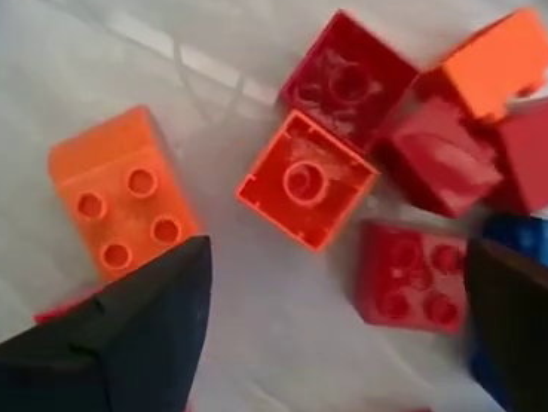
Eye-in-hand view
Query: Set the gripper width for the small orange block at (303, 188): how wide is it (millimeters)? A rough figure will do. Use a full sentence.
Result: The span of the small orange block at (303, 188) from edge to edge is 31 mm.
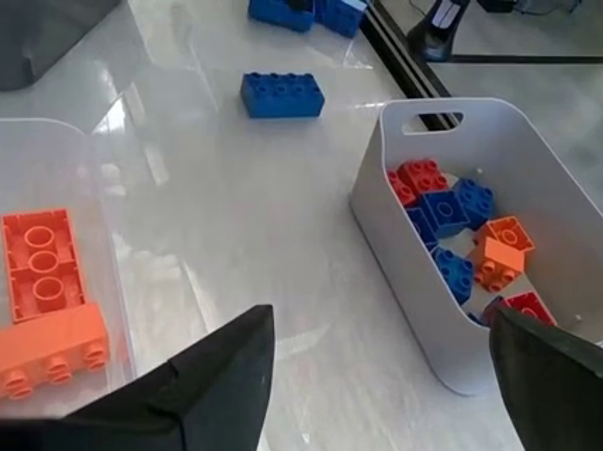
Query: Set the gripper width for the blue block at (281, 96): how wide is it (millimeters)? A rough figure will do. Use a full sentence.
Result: The span of the blue block at (281, 96) from edge to edge is 36 mm.
